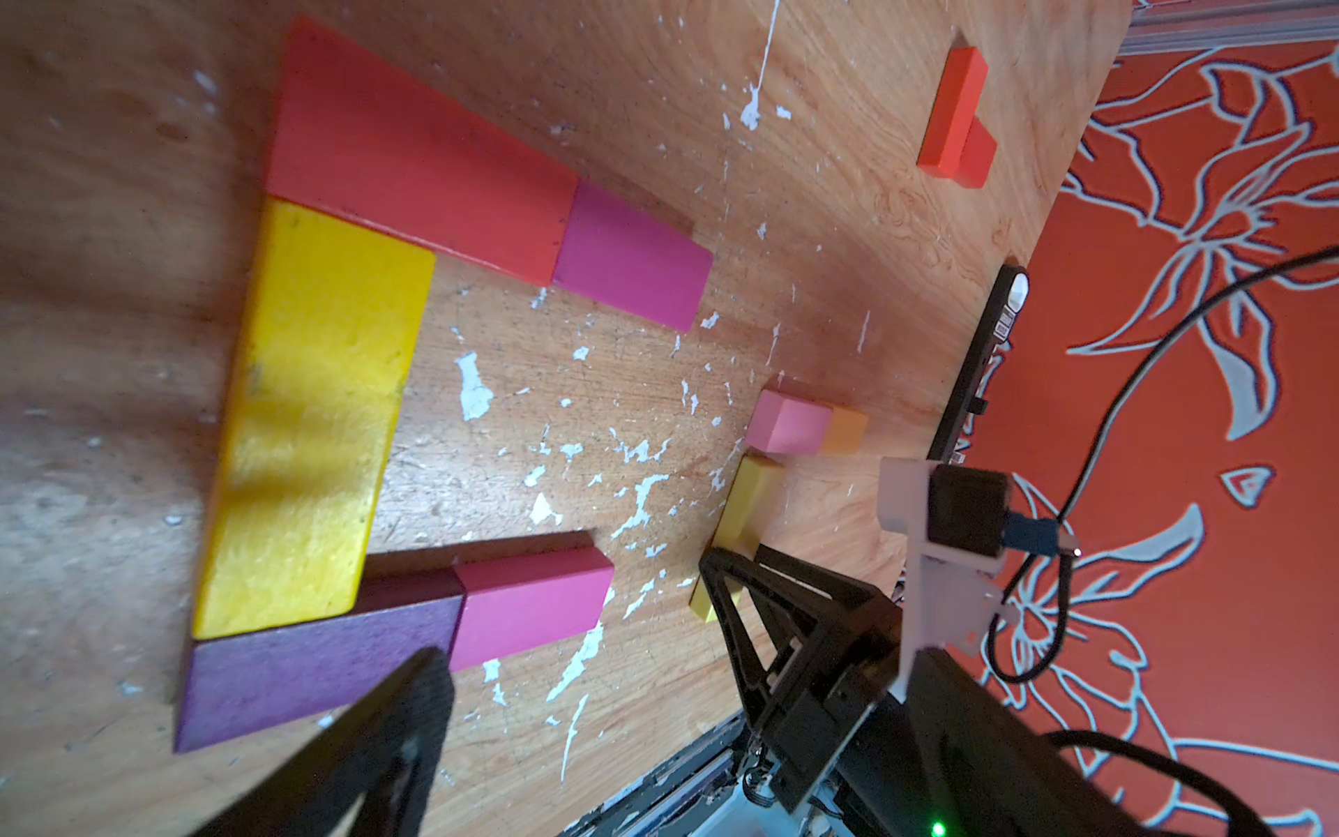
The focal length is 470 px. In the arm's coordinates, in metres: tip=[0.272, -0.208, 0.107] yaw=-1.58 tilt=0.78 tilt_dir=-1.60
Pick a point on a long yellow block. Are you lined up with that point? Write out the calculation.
Long yellow block: pixel (337, 300)
Going straight down, the gripper lands at: (484, 478)
Error right in the image ≈ -0.026 m
Error up in the image ≈ 0.062 m
Image right, in the arm's axes = (cos(yaw), sin(yaw)) = (cos(-1.58), sin(-1.58)) = (-0.009, -1.000)
Image up, in the arm's axes = (-sin(yaw), cos(yaw)) = (1.000, -0.009)
Move = error right × image right + error up × image up = -0.026 × (-0.009, -1.000) + 0.062 × (1.000, -0.009) = (0.062, 0.025) m
New position = tip + move = (0.272, -0.208) + (0.062, 0.025) = (0.334, -0.183) m
Distance to move = √(0.062² + 0.025²) = 0.067 m
Lined up (within 0.02 m)? 0.067 ≥ 0.02, so no
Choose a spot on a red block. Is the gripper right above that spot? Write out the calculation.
Red block: pixel (383, 155)
Going straight down, the gripper lands at: (484, 478)
Error right in the image ≈ -0.010 m
Error up in the image ≈ 0.087 m
Image right, in the arm's axes = (cos(yaw), sin(yaw)) = (cos(-1.58), sin(-1.58)) = (-0.009, -1.000)
Image up, in the arm's axes = (-sin(yaw), cos(yaw)) = (1.000, -0.009)
Move = error right × image right + error up × image up = -0.010 × (-0.009, -1.000) + 0.087 × (1.000, -0.009) = (0.087, 0.009) m
New position = tip + move = (0.272, -0.208) + (0.087, 0.009) = (0.359, -0.199) m
Distance to move = √(0.087² + 0.009²) = 0.087 m
Lined up (within 0.02 m)? 0.087 ≥ 0.02, so no
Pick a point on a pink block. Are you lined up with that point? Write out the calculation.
Pink block: pixel (532, 597)
Going straight down, the gripper lands at: (484, 478)
Error right in the image ≈ 0.002 m
Error up in the image ≈ -0.041 m
Image right, in the arm's axes = (cos(yaw), sin(yaw)) = (cos(-1.58), sin(-1.58)) = (-0.009, -1.000)
Image up, in the arm's axes = (-sin(yaw), cos(yaw)) = (1.000, -0.009)
Move = error right × image right + error up × image up = 0.002 × (-0.009, -1.000) + (-0.041) × (1.000, -0.009) = (-0.041, -0.002) m
New position = tip + move = (0.272, -0.208) + (-0.041, -0.002) = (0.231, -0.210) m
Distance to move = √((-0.041)² + (-0.002)²) = 0.041 m
Lined up (within 0.02 m)? 0.041 ≥ 0.02, so no
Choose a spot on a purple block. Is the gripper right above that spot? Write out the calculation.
Purple block: pixel (630, 263)
Going straight down, the gripper lands at: (484, 478)
Error right in the image ≈ 0.050 m
Error up in the image ≈ 0.058 m
Image right, in the arm's axes = (cos(yaw), sin(yaw)) = (cos(-1.58), sin(-1.58)) = (-0.009, -1.000)
Image up, in the arm's axes = (-sin(yaw), cos(yaw)) = (1.000, -0.009)
Move = error right × image right + error up × image up = 0.050 × (-0.009, -1.000) + 0.058 × (1.000, -0.009) = (0.058, -0.051) m
New position = tip + move = (0.272, -0.208) + (0.058, -0.051) = (0.330, -0.259) m
Distance to move = √(0.058² + (-0.051)²) = 0.077 m
Lined up (within 0.02 m)? 0.077 ≥ 0.02, so no
